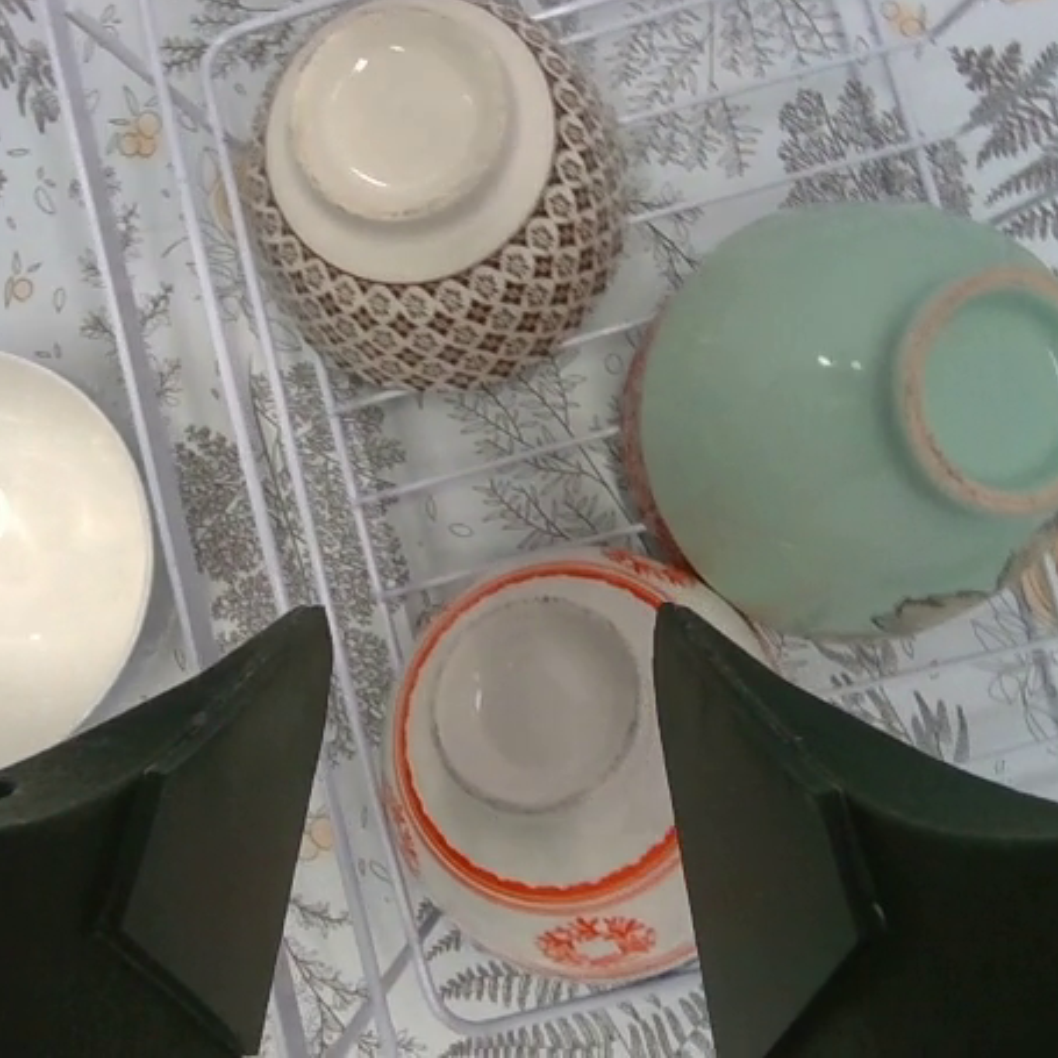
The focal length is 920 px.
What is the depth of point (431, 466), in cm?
29.9
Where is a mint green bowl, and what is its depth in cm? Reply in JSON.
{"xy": [873, 396], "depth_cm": 19.2}
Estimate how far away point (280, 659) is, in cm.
11.6
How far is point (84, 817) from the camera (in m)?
0.065
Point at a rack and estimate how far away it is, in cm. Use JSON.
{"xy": [345, 522], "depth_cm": 30.0}
